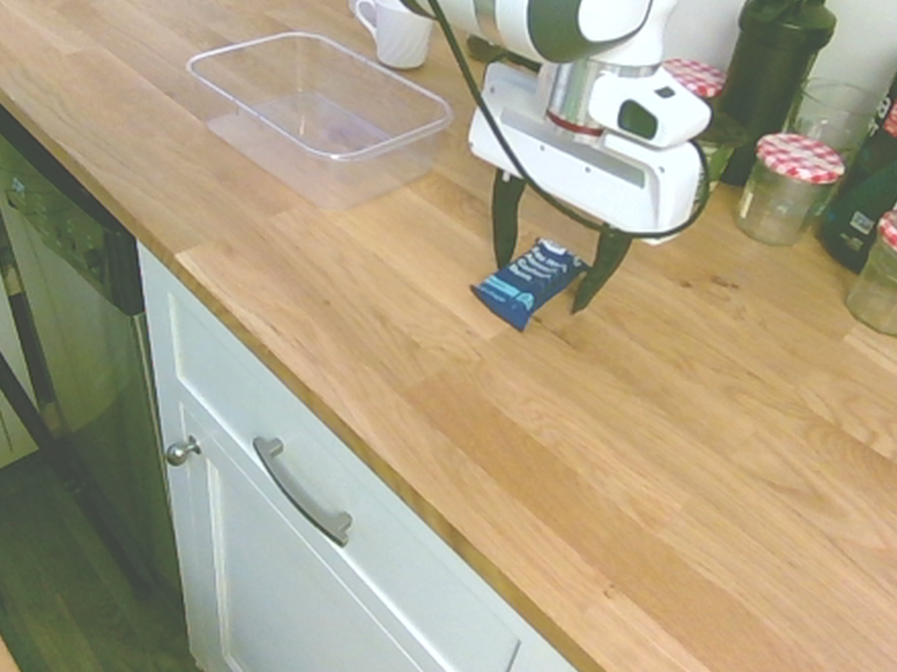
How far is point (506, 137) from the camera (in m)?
0.668
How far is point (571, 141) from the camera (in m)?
0.625
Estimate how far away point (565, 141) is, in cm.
62.9
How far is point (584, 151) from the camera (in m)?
0.620
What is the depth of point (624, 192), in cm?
60.2
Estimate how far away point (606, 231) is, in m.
0.632
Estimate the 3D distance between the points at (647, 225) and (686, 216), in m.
0.030
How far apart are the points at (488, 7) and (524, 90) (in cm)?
15.1
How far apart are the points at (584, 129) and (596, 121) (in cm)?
2.3
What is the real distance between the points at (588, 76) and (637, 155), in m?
0.069
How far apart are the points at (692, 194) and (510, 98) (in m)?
0.164
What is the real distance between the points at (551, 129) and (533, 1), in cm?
17.7
